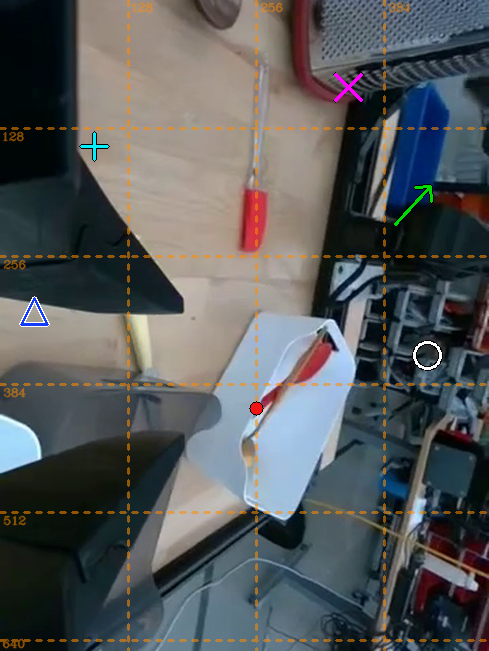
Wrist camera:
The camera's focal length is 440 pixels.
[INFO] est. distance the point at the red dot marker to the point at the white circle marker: 1841 millimetres
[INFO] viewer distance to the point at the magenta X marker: 445 millimetres
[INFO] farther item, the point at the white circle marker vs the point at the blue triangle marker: the point at the white circle marker
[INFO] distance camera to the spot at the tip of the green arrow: 2124 millimetres
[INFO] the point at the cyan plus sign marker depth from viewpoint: 282 millimetres
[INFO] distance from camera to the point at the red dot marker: 419 millimetres
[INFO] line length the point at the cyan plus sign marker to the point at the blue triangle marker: 112 millimetres
